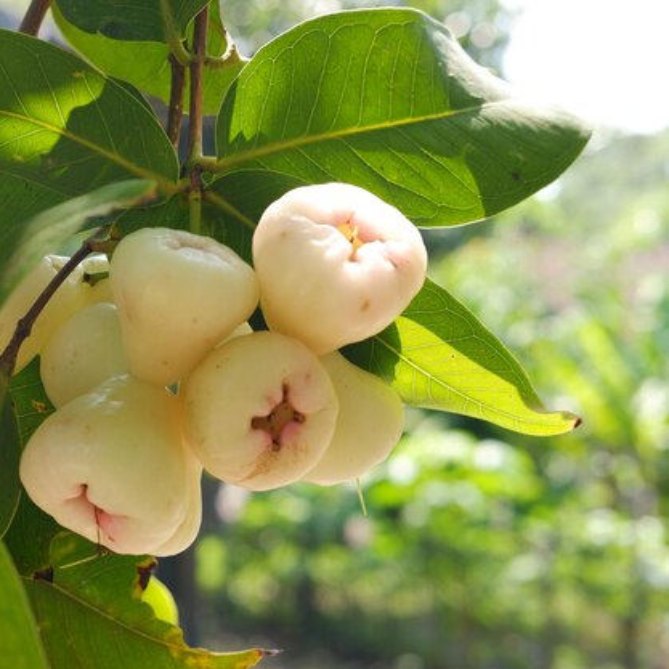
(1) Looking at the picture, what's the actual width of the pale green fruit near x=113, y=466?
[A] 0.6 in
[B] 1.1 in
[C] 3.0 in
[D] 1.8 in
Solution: D
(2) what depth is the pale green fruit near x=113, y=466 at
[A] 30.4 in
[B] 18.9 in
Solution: B
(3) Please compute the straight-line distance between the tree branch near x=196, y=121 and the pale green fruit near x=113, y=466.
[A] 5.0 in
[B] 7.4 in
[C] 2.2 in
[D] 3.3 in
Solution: A
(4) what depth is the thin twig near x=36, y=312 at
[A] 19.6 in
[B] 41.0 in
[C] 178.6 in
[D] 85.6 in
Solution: A
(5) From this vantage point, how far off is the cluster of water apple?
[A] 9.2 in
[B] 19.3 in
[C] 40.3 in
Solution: B
